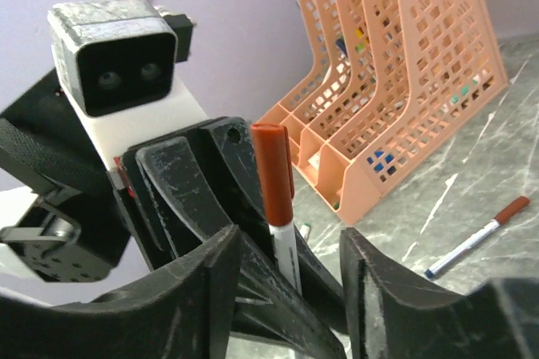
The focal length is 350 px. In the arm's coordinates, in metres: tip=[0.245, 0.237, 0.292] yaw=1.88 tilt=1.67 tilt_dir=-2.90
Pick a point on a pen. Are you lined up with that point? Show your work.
Pen: at (269, 134)
Spot straight below the gripper: (291, 234)
Gap right in the image ≈ 0.021 m (measured parallel to the ground, though from here the point appears left of the landing spot)
Gap up in the image ≈ 0.005 m
Image right, in the arm's axes = (cos(yaw), sin(yaw)) = (cos(1.88), sin(1.88)) = (-0.304, 0.953)
Image up, in the arm's axes = (-sin(yaw), cos(yaw)) = (-0.953, -0.304)
Move = gap right × image right + gap up × image up = 0.021 × (-0.304, 0.953) + 0.005 × (-0.953, -0.304) = (-0.011, 0.018) m
Target = tip + move = (0.245, 0.237) + (-0.011, 0.018) = (0.234, 0.255) m
Length of the move = √((-0.011)² + 0.018²) = 0.021 m
Lined up (within 0.02 m)? 0.021 ≥ 0.02, so no
